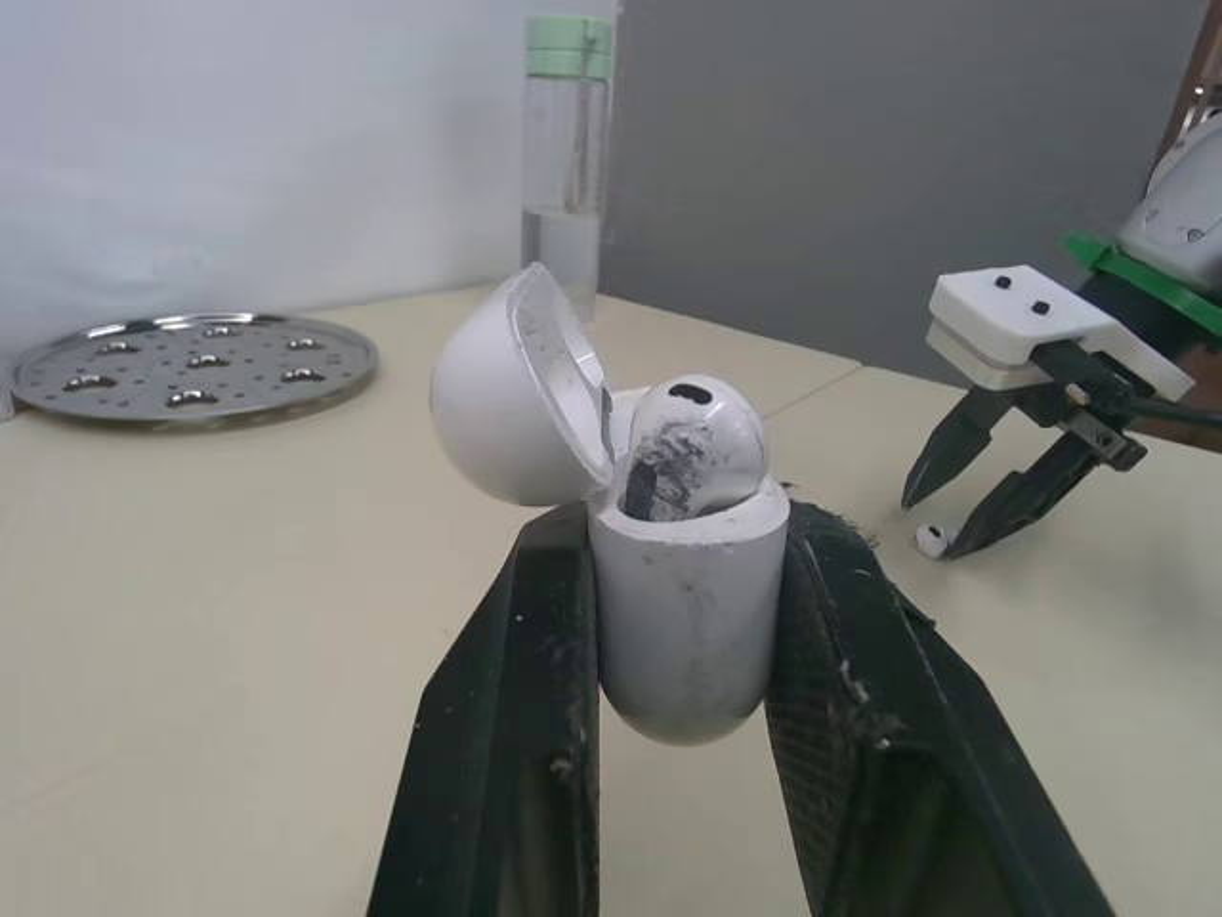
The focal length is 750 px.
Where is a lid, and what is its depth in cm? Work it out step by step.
Location: (520, 402)
Endpoints: (476, 311), (568, 502)
Size in the image = √((568 − 476)² + (502 − 311)²) = 212 px
True size ≈ 2.1 cm
Depth = focal length × true size ÷ size in the image = 750 × 2.1 ÷ 212 = 7.4 cm
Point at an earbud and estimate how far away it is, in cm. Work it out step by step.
Location: (697, 447)
Endpoints: (694, 375), (694, 516)
Size in the image = 516 − 375 = 141 px
True size ≈ 1.5 cm
Depth = focal length × true size ÷ size in the image = 750 × 1.5 ÷ 141 = 8.0 cm
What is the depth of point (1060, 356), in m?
0.253
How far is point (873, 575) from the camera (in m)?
0.072
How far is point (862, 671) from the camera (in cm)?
6.3
